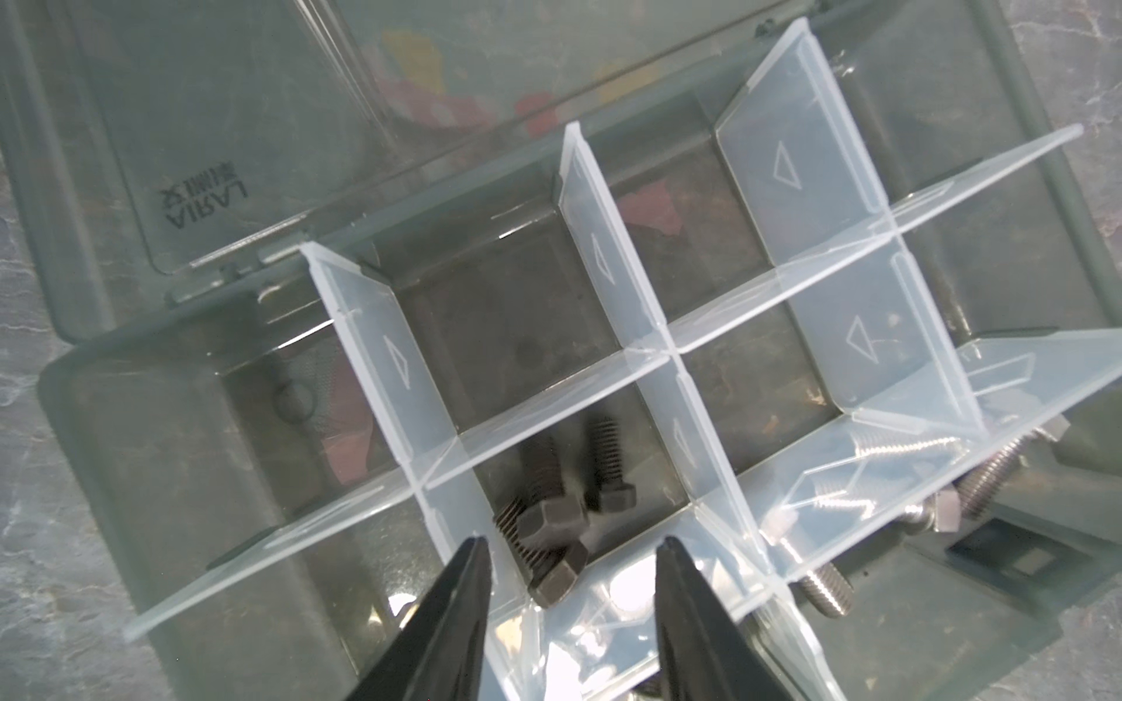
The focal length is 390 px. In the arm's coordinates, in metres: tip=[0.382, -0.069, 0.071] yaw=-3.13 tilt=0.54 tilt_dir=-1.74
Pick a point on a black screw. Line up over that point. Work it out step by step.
Black screw: at (555, 519)
Spot straight below the gripper: (552, 508)
Error right in the picture ≈ 0.001 m
Error up in the picture ≈ -0.003 m
Picture right, in the arm's axes = (cos(yaw), sin(yaw)) = (cos(-3.13), sin(-3.13)) = (-1.000, -0.012)
Picture up, in the arm's axes = (-sin(yaw), cos(yaw)) = (0.012, -1.000)
Move = error right × picture right + error up × picture up = 0.001 × (-1.000, -0.012) + (-0.003) × (0.012, -1.000) = (-0.001, 0.003) m
Target = tip + move = (0.382, -0.069) + (-0.001, 0.003) = (0.381, -0.066) m
Length of the move = √((-0.001)² + 0.003²) = 0.003 m
Lined up already (within 0.02 m)? 0.003 < 0.02, so yes
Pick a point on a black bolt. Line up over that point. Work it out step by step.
Black bolt: at (613, 495)
Spot straight below the gripper: (552, 508)
Error right in the picture ≈ 0.022 m
Error up in the picture ≈ 0.003 m
Picture right, in the arm's axes = (cos(yaw), sin(yaw)) = (cos(-3.13), sin(-3.13)) = (-1.000, -0.012)
Picture up, in the arm's axes = (-sin(yaw), cos(yaw)) = (0.012, -1.000)
Move = error right × picture right + error up × picture up = 0.022 × (-1.000, -0.012) + 0.003 × (0.012, -1.000) = (-0.022, -0.003) m
Target = tip + move = (0.382, -0.069) + (-0.022, -0.003) = (0.360, -0.072) m
Length of the move = √((-0.022)² + (-0.003)²) = 0.022 m
Lined up already (within 0.02 m)? 0.022 ≥ 0.02, so no
